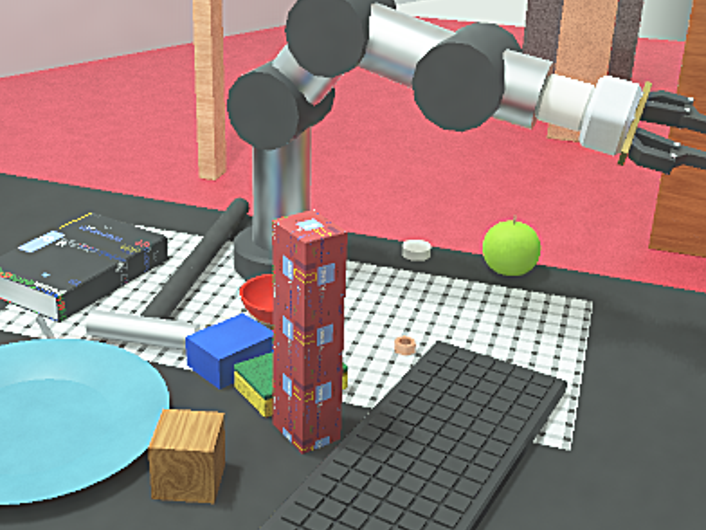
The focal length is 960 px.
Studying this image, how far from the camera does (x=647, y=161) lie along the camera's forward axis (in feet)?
2.738

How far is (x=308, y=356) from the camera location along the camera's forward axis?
0.753m

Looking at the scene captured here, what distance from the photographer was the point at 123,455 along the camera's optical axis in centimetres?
76.1

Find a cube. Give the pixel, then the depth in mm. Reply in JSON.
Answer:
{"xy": [188, 456], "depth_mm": 718}

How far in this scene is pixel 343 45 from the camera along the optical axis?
89.7 centimetres

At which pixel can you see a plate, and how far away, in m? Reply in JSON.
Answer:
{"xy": [24, 420], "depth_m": 0.812}

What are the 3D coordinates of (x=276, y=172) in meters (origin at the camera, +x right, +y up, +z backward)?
(-0.081, 0.098, -1.003)

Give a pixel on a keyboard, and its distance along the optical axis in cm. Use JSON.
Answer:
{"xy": [395, 502], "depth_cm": 72.3}

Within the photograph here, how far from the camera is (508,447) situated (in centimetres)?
79.0

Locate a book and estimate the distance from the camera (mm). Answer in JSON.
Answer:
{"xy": [72, 265], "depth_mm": 1010}

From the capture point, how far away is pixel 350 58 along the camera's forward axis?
900 mm

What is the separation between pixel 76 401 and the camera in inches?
33.08

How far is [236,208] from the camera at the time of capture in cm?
117.3

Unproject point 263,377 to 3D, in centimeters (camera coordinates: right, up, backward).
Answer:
(-7.9, -9.9, -84.7)
